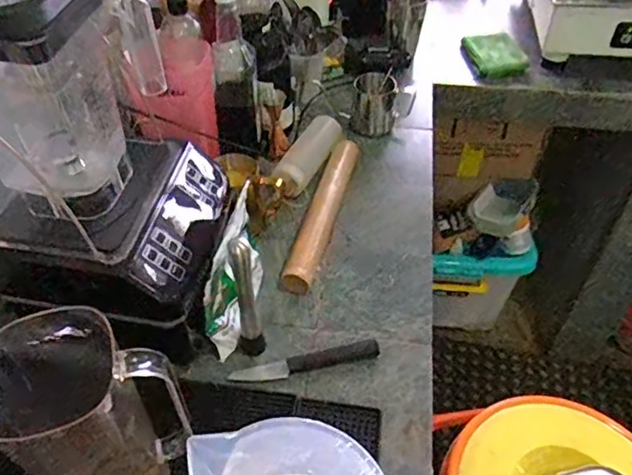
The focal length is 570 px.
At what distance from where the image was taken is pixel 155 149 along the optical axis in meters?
0.691

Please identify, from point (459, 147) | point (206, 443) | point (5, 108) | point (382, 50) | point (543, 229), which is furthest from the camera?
point (543, 229)

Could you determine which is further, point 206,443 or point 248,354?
point 248,354

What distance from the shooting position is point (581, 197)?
1.438 meters

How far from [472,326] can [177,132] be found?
1281 millimetres

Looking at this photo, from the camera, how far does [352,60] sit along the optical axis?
1.215 metres

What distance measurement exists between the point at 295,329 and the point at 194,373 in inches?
5.63

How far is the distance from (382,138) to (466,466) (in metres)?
0.552

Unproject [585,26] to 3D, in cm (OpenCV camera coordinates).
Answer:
(51.4, -40.3, 110.9)

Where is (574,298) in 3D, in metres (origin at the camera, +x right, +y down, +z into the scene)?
(0.749, 0.174, 1.727)

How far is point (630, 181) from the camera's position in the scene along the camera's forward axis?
53.98 inches

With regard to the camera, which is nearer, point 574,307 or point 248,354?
point 248,354

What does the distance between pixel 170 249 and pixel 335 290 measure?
271 mm

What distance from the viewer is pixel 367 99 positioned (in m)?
1.018

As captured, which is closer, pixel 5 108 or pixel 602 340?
pixel 5 108

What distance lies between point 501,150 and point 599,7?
15.41 inches

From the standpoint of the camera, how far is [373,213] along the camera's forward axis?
2.934ft

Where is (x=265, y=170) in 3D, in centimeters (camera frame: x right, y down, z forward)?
(-8.8, -11.7, 99.0)

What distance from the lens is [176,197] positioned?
2.179 feet

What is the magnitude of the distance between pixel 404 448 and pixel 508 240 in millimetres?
1035

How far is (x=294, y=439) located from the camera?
1.539 ft

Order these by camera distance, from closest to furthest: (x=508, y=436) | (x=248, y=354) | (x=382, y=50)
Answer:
(x=248, y=354)
(x=508, y=436)
(x=382, y=50)

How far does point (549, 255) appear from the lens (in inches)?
64.29
